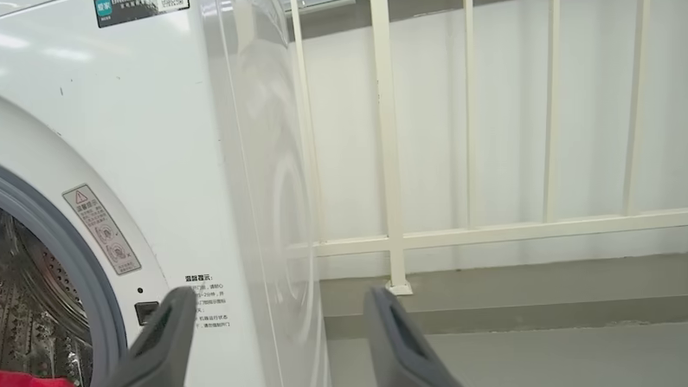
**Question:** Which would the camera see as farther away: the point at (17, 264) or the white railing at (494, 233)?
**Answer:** The white railing at (494, 233)

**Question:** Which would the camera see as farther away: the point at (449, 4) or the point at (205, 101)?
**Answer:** The point at (449, 4)

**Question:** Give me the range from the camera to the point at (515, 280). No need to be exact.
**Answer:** 1.3 m

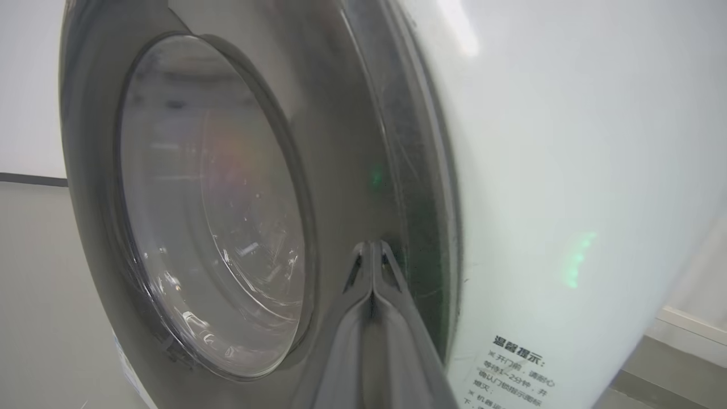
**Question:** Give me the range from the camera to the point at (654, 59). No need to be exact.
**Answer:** 0.1 m

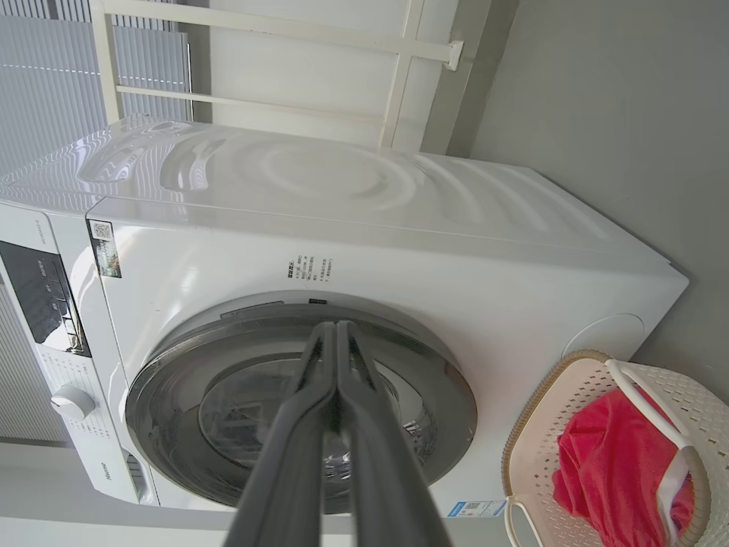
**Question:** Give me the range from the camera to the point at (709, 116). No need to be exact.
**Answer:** 0.5 m

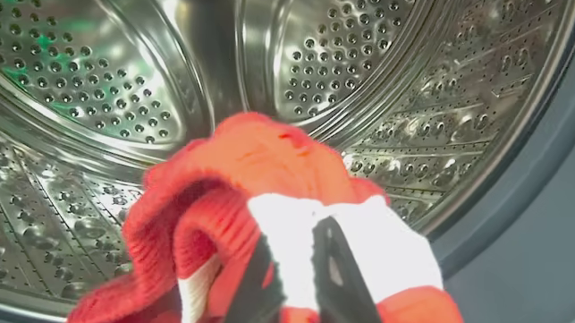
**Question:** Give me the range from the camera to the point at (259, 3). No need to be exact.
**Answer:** 0.4 m

